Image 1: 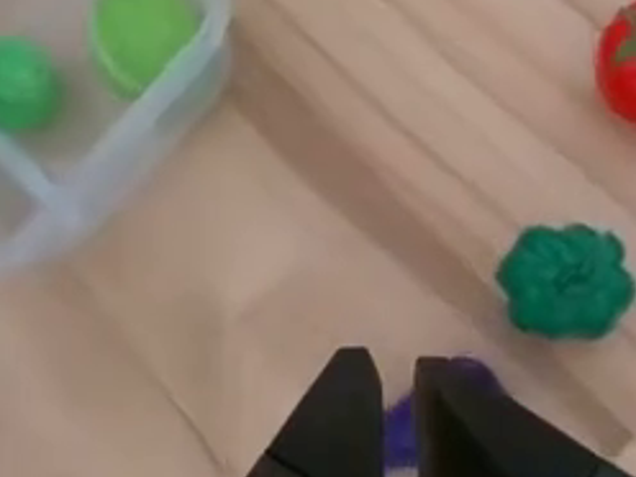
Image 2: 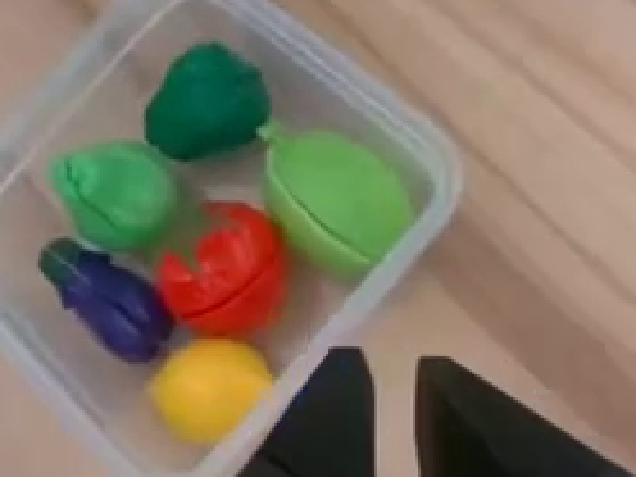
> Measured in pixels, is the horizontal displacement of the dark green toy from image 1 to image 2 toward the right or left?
left
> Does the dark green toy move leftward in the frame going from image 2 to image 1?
no
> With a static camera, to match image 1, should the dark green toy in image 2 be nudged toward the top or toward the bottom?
toward the bottom
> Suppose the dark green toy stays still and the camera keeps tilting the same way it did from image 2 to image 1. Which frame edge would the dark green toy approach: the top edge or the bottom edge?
the bottom edge
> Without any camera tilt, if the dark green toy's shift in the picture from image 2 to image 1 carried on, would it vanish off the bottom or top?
bottom
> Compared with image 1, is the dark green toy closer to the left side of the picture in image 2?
yes
